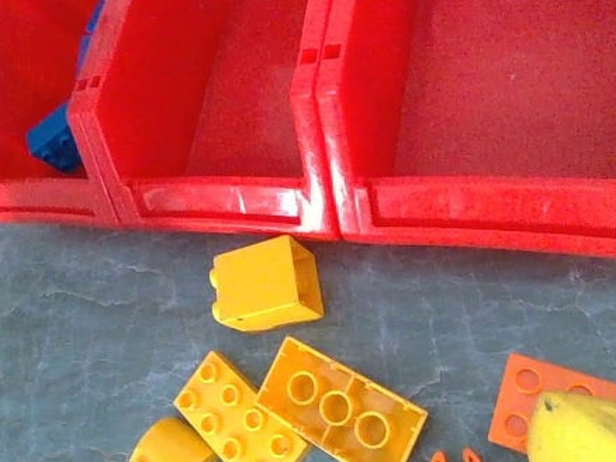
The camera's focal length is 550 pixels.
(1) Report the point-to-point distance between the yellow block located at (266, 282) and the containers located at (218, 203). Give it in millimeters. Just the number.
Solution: 45
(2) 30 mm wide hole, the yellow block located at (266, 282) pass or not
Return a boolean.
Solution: False
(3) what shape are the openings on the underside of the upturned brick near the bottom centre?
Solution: round, like hollow tubes
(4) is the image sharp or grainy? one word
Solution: Grainy
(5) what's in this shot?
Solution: Red plastic bins sit on a dark grey-green surface, with yellow and orange toy bricks lying in front and some blue pieces in the left bin.
